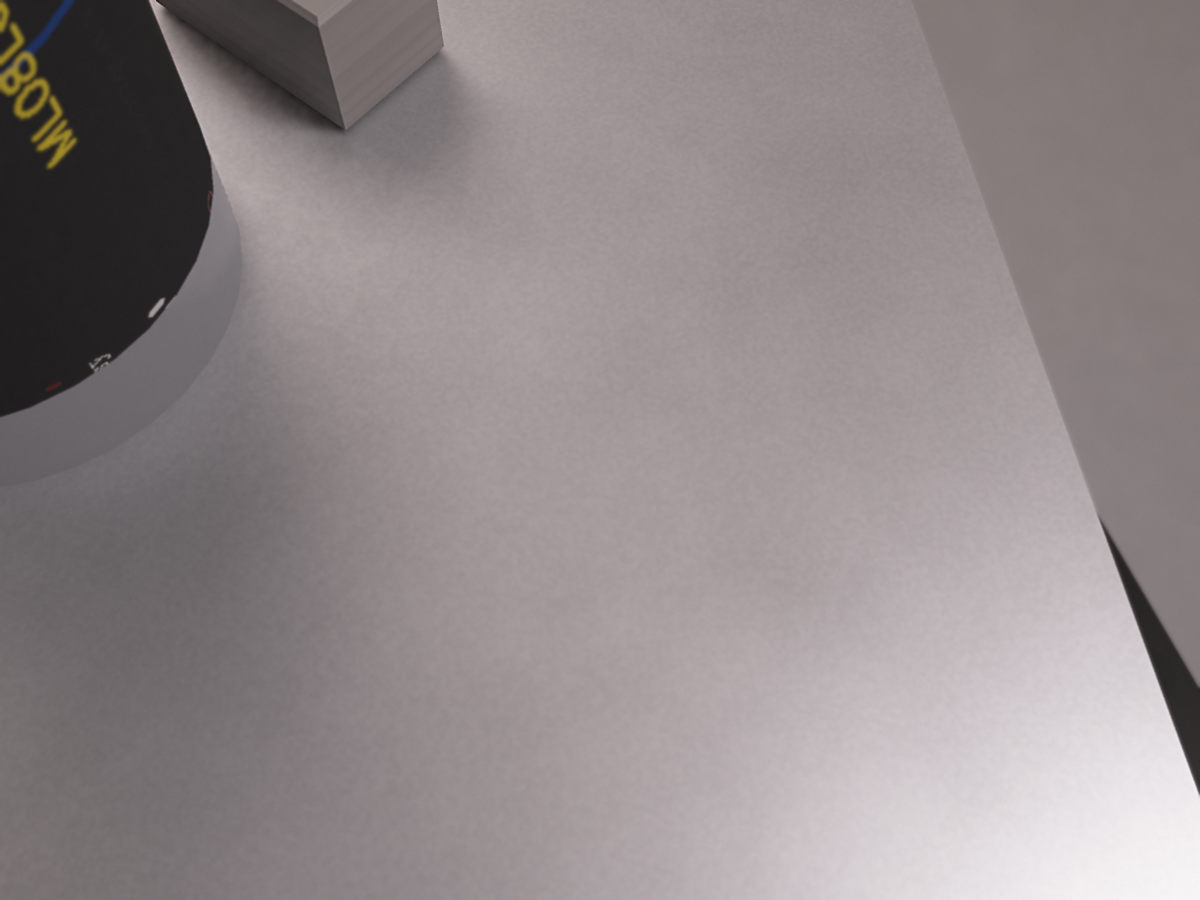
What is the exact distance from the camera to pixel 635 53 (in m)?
0.195

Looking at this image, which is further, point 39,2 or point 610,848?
point 610,848

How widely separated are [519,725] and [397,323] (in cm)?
5.7

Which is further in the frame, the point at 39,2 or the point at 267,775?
the point at 267,775

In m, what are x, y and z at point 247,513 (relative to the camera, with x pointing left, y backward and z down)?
(0.043, -0.161, 0.008)

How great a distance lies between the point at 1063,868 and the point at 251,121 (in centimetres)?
14.4

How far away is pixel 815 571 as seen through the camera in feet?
0.514

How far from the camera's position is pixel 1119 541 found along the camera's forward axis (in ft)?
4.110

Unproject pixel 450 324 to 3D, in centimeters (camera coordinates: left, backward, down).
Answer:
(2.0, -17.3, -1.7)

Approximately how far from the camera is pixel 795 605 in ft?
0.507

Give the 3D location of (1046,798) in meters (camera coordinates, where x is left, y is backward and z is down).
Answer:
(-0.049, -0.144, 0.038)

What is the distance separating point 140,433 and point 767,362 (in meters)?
0.080

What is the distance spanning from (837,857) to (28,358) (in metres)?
0.103

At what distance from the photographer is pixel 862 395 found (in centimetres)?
16.8

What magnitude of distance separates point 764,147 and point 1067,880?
104 mm

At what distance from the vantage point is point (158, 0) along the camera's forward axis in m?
0.199

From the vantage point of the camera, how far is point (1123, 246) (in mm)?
1413

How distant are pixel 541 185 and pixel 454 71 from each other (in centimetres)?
2.5

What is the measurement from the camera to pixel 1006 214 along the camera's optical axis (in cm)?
143.4

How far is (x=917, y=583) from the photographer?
0.511ft
